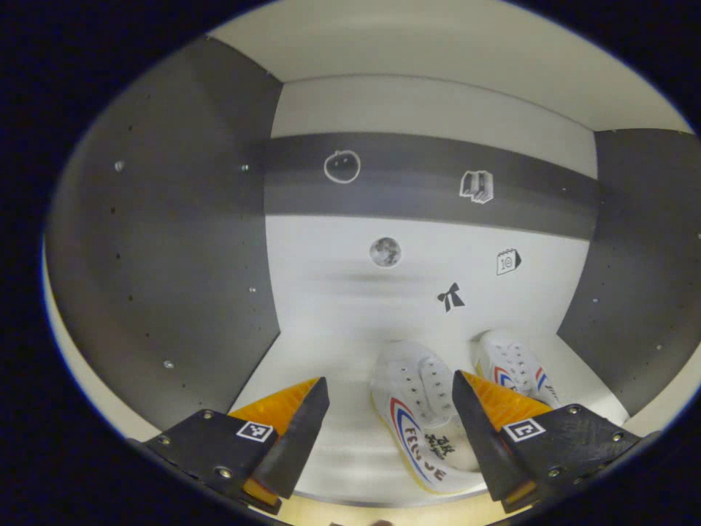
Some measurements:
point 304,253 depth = 30 centimetres.
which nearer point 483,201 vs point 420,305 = Point 483,201.
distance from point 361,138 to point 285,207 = 13 centimetres.
